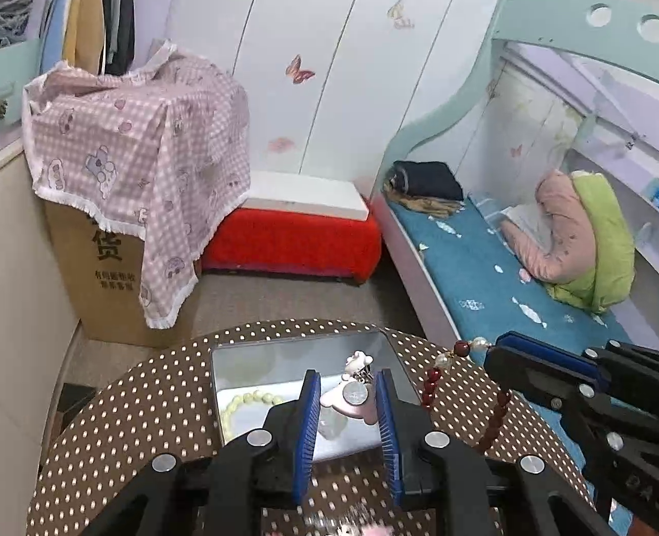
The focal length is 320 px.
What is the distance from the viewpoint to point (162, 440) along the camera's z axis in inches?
7.88

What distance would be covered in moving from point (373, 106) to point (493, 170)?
787 mm

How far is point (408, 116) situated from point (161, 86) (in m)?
1.08

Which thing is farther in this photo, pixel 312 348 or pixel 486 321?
pixel 486 321

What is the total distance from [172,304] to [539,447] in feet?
2.58

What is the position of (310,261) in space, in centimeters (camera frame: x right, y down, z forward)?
(-8.2, -3.1, 138.1)

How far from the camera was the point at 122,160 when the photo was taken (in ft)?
1.86

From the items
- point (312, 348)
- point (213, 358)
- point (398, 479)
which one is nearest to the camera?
point (398, 479)

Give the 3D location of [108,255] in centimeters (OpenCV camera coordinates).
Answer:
(-64.9, -5.3, 76.5)

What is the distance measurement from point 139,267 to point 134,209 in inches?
9.59

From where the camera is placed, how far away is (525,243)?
125.9 cm

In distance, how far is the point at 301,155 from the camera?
1.44m

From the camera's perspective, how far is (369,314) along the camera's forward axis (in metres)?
1.41

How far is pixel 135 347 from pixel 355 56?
1465mm

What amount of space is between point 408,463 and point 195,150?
0.88 m

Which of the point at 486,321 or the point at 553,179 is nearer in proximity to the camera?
the point at 486,321

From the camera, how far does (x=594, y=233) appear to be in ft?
3.28

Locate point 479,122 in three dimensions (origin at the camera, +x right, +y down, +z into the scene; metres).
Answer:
(0.754, -0.776, 1.388)

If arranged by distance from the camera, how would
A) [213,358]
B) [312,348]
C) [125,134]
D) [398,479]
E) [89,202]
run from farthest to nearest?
[89,202] → [125,134] → [312,348] → [213,358] → [398,479]

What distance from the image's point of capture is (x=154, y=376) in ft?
0.80

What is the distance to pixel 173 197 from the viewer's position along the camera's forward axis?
65.0cm

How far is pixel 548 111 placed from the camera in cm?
133.1

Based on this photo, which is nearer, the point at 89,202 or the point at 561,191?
the point at 89,202
